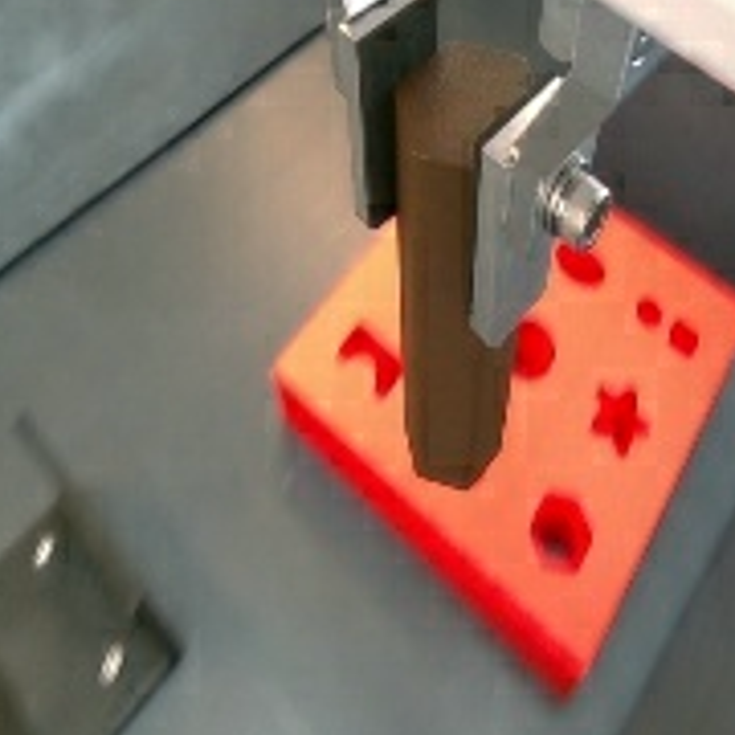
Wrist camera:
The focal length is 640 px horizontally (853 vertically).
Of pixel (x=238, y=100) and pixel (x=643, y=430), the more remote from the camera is pixel (x=238, y=100).
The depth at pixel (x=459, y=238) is 5.3 in.
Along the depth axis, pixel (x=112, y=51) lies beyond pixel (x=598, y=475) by 7.2 in.
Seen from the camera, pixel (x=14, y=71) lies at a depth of 20.5 in.
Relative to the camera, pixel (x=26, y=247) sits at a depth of 20.7 in.
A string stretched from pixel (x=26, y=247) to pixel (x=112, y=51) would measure 5.6 in.
